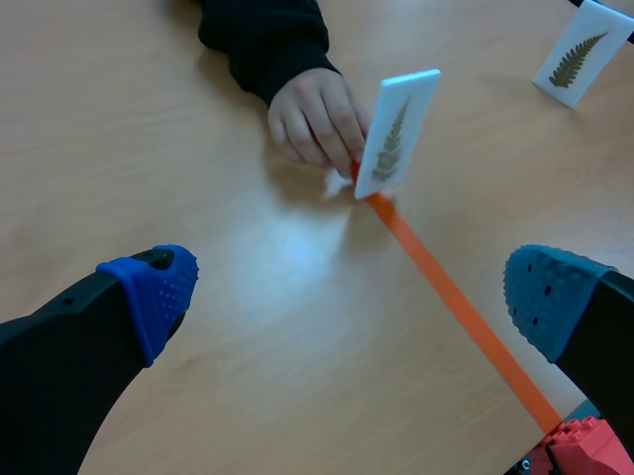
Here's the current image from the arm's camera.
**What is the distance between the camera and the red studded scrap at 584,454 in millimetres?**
Roughly 251 mm from the viewpoint.

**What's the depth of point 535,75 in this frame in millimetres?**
About 523 mm.

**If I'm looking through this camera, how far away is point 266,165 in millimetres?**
Its depth is about 372 mm.

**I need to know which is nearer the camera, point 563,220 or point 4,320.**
I'd say point 4,320.

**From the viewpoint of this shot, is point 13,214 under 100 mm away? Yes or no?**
No

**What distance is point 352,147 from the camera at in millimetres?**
Roughly 336 mm from the viewpoint.

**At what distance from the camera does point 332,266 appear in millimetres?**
Around 327 mm.

